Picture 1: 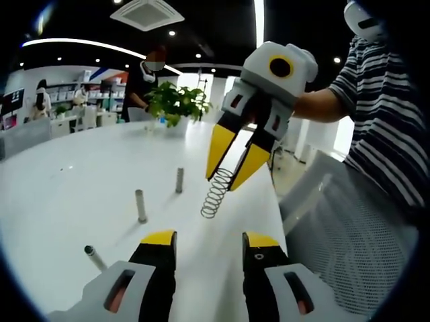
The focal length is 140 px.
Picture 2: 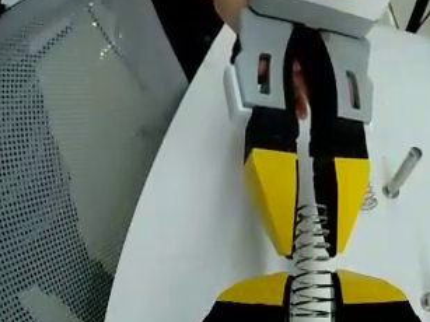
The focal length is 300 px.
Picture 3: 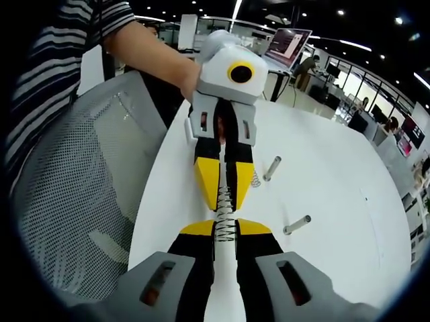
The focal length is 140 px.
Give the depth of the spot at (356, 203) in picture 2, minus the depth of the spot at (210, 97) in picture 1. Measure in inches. -175.8 in
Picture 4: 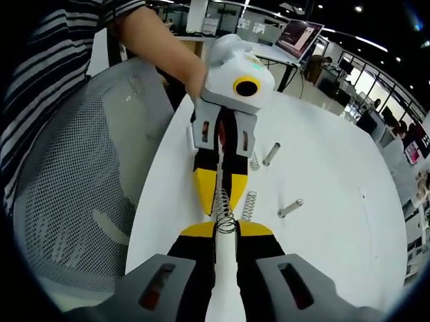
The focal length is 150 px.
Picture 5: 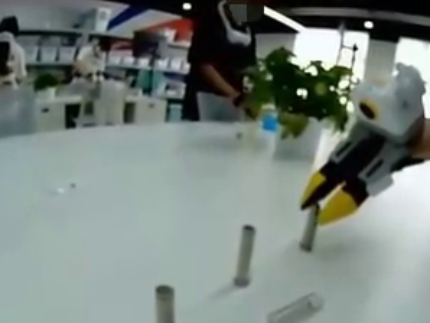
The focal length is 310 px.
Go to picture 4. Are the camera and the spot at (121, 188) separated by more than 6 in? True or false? true
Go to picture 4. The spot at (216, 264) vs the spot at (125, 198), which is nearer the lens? the spot at (216, 264)
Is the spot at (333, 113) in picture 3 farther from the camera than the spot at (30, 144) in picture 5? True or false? true
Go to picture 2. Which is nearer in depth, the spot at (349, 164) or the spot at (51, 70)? the spot at (349, 164)
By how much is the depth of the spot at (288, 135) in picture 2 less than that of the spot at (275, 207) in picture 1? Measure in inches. 6.6 in
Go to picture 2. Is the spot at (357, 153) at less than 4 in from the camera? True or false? false
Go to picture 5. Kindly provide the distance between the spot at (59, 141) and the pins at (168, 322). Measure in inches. approx. 31.1 in
